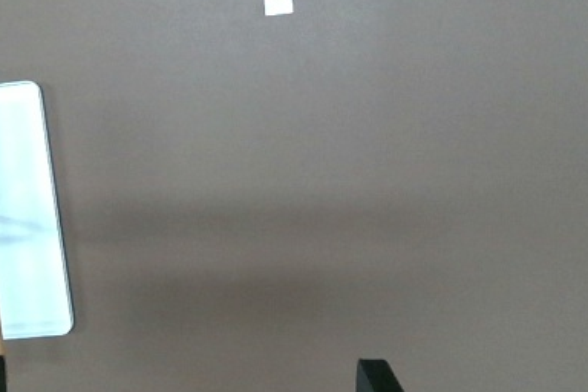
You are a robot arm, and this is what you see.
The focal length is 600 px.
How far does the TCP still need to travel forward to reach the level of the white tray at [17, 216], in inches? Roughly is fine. 15 inches.
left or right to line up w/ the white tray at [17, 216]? Left.
